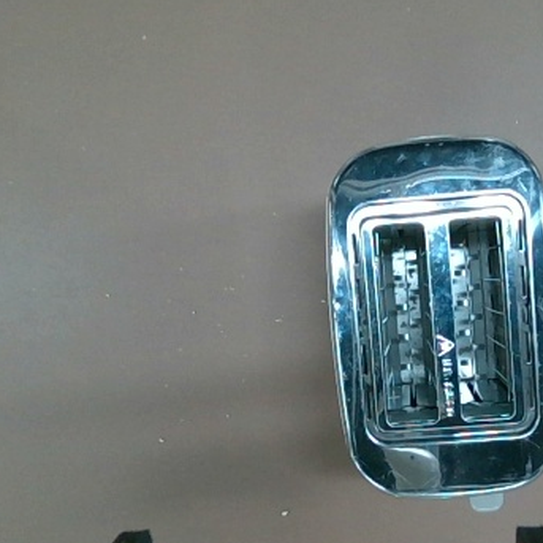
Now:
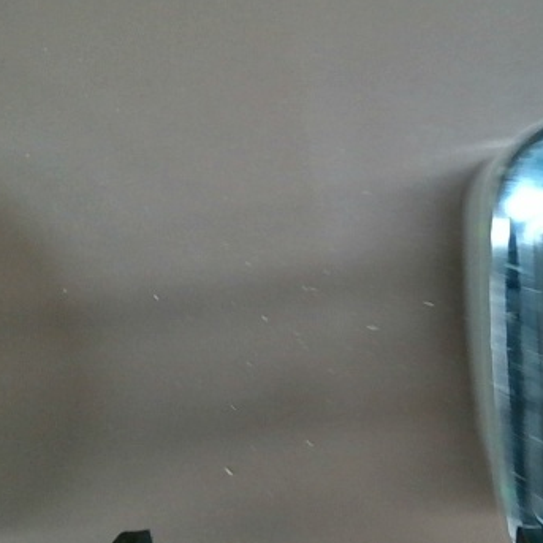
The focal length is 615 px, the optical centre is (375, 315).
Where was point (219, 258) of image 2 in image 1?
[159, 265]
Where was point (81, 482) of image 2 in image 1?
[39, 450]
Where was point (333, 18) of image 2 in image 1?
[251, 82]
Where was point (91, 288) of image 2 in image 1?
[55, 288]
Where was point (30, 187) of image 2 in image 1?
[12, 207]
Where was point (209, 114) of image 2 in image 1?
[155, 153]
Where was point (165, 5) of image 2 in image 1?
[124, 71]
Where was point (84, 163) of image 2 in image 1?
[56, 189]
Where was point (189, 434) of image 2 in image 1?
[130, 409]
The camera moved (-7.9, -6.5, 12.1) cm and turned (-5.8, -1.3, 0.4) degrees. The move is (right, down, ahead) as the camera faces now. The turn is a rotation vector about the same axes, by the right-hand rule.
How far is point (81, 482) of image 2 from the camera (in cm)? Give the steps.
In image 1: (39, 450)
Lens distortion: small
Corrected for the turn = (39, 450) rotated by (5.8, 1.3, -0.4) degrees = (63, 387)
Disparity in y = 387 - 482 = -95 px
Pixels from centre = 387 - 315 = 72 px
Depth = (focal length * move down - pixels from centre * move ahead) / disparity = (615 * (-6.5) - 72 * 12.1) / (-95) = (-3997.5 - 871.2) / (-95) = -4868.7 / (-95) = 51.2 cm
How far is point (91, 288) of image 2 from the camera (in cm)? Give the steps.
In image 1: (55, 288)
Lens distortion: small
Corrected for the turn = (55, 288) rotated by (5.8, 1.3, -0.4) degrees = (69, 228)
Disparity in y = 228 - 288 = -60 px
Pixels from centre = 228 - 315 = -87 px
Depth = (focal length * move down - pixels from centre * move ahead) / disparity = (615 * (-6.5) - (-87) * 12.1) / (-60) = (-3997.5 - (-1052.7)) / (-60) = -2944.8 / (-60) = 49.1 cm
